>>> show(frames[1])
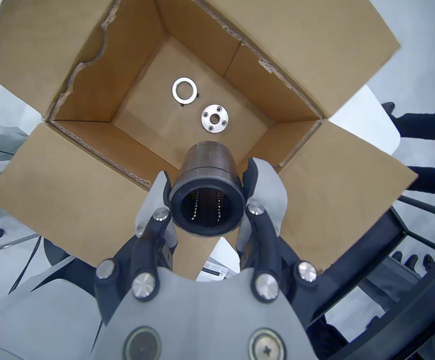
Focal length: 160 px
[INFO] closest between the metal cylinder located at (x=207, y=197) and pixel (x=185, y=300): Pixel (x=185, y=300).
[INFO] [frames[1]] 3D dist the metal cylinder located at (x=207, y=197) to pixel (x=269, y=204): 1.9 inches.
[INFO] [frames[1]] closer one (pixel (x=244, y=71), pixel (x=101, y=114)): Pixel (x=244, y=71).
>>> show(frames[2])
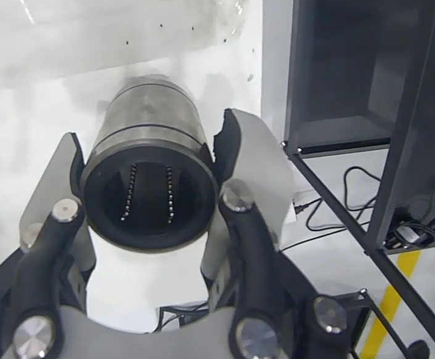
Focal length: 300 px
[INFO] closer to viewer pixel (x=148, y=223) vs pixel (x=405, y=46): Pixel (x=148, y=223).
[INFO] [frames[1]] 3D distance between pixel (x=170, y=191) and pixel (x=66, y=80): 8.8 inches.
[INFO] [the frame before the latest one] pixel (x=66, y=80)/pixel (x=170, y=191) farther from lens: Pixel (x=66, y=80).
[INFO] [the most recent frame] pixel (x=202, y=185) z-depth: 4.0 inches.
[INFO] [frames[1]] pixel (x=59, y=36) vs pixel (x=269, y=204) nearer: Pixel (x=269, y=204).
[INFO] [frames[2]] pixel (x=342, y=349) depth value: 3.0 inches.
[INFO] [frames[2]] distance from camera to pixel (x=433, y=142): 19.9 inches.
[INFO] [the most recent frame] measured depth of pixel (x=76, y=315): 2.5 inches.
